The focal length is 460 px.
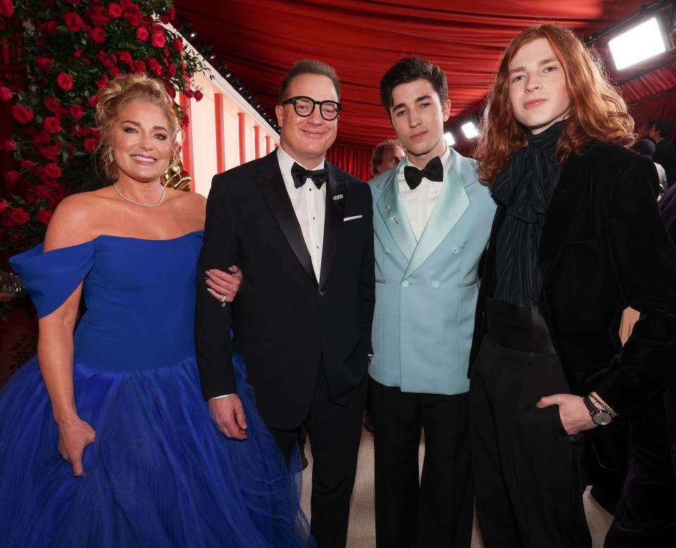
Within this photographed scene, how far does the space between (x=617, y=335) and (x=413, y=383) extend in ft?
2.46

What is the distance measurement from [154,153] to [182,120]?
1.25 m

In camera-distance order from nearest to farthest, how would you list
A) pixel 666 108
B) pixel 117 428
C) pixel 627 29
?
1. pixel 117 428
2. pixel 627 29
3. pixel 666 108

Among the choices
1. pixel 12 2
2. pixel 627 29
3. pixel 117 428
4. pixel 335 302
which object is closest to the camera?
pixel 117 428

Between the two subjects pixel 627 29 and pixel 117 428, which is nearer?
pixel 117 428

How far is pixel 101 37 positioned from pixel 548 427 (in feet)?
7.93

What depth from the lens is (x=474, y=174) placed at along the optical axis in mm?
1838

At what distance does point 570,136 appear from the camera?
4.54 ft

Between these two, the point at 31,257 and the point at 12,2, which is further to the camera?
the point at 12,2

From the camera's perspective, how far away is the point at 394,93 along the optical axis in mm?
1944

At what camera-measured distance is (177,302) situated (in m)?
1.59

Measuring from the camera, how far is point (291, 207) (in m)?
1.60

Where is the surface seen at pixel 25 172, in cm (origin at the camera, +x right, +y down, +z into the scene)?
(-151, -49, 220)

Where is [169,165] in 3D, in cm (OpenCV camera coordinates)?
(-62, -40, 167)

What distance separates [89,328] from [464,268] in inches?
53.4

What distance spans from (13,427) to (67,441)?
245 millimetres

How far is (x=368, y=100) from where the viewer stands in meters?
7.70

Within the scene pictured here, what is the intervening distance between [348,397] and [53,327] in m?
1.01

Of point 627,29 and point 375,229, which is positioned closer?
point 375,229

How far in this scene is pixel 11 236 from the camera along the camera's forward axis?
2084 mm

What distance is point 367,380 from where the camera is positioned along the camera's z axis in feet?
6.05

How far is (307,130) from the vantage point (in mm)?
1666

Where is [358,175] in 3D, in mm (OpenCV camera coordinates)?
(643, -3042, 14109)
